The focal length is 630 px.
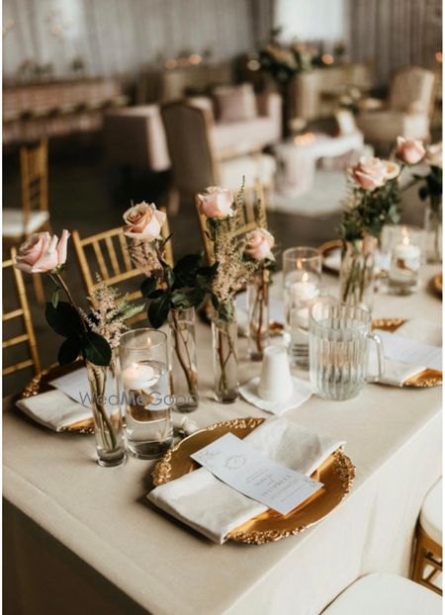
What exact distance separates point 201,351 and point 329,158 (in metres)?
5.74

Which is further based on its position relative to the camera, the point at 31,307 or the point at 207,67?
the point at 207,67

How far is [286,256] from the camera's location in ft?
5.99

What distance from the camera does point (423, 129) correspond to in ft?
25.8

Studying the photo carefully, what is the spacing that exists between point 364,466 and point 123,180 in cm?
623

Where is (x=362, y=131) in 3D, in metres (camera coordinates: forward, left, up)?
(7.96, -1.76, 2.21)

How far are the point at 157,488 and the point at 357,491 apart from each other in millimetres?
371

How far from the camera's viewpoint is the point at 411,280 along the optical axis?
2.03 meters

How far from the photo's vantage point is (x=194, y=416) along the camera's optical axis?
1.44m

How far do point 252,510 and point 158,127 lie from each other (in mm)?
5654

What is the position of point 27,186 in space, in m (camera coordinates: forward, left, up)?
(3.82, 1.18, 0.73)

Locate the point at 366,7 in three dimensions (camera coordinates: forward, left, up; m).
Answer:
(10.03, -2.28, 4.75)

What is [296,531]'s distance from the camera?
3.50ft

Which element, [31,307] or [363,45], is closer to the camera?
[31,307]

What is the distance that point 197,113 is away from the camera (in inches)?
201

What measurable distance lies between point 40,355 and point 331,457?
2239mm

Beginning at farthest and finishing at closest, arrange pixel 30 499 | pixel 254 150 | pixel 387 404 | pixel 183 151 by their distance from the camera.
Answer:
pixel 254 150 → pixel 183 151 → pixel 387 404 → pixel 30 499

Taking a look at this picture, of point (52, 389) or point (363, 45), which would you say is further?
point (363, 45)

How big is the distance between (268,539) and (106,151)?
21.1ft

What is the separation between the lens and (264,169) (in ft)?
18.7

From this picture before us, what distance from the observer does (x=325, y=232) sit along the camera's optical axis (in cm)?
489

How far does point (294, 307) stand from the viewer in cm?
172

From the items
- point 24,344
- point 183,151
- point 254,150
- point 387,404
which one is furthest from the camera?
point 254,150
